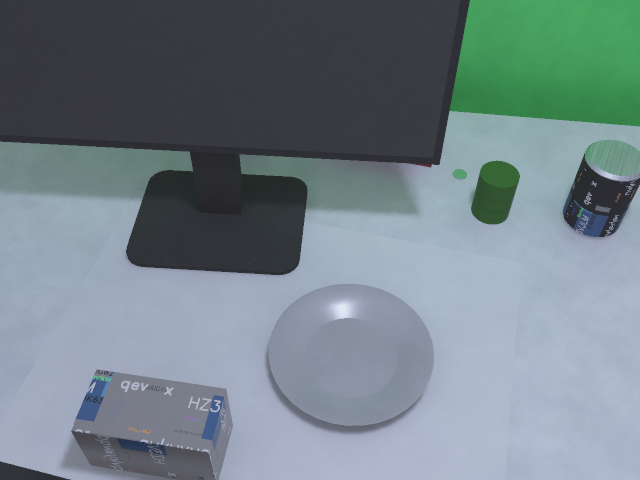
Query: Guess how far the plate at column 351, row 354 is from the lens.
a. 1.171 m
b. 0.793 m
Result: b
Query: how far away is the can at column 603, row 188 from the monitor at column 230, row 104
a. 0.458 m
b. 0.883 m
Result: a
Query: I'm checking: the can at column 603, row 188 further than 0.4 m from the camera?
a. No
b. Yes
Result: b
Query: Of the monitor at column 230, row 104 and the box at column 154, row 426, which lies nearer to the camera?
a. the monitor
b. the box
Result: b
Query: is the surface at column 199, row 259 more distant from the lens than the surface at column 470, row 56
a. Yes
b. No
Result: b
